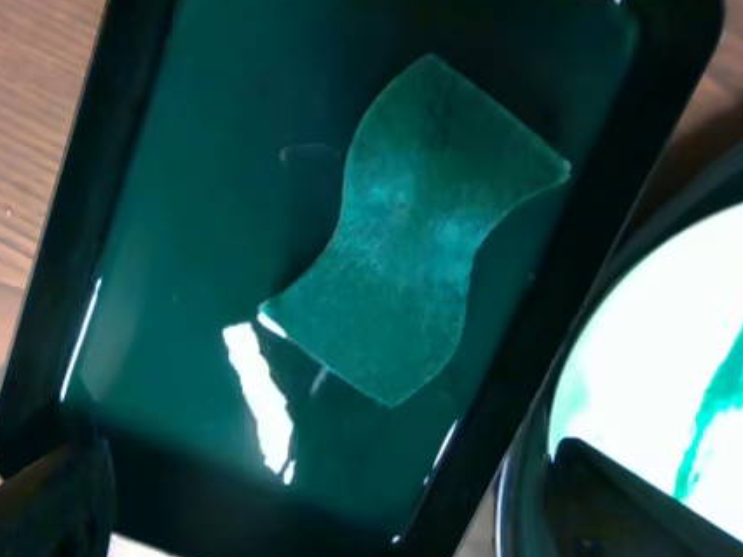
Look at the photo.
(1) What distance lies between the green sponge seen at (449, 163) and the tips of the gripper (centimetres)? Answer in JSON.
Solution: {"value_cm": 15.3}
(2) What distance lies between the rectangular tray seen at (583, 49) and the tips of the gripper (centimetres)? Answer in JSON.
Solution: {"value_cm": 19.3}
